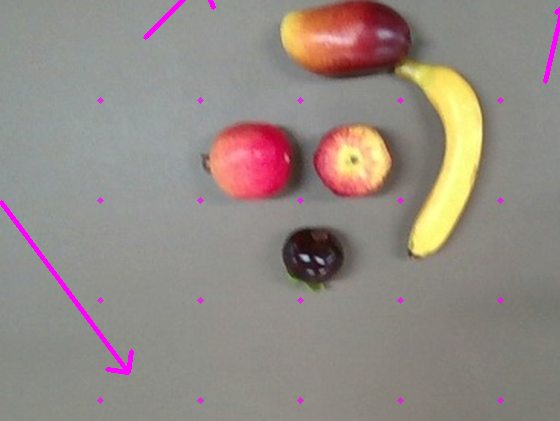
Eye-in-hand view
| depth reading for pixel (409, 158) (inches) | 23.7 |
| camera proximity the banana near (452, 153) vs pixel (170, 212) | banana near (452, 153) |
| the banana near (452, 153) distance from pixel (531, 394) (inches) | 10.8 |
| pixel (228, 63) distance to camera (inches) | 24.9 |
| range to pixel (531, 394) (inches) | 23.4 |
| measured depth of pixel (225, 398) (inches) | 26.3 |
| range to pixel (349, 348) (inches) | 24.9 |
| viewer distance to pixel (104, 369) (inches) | 27.4 |
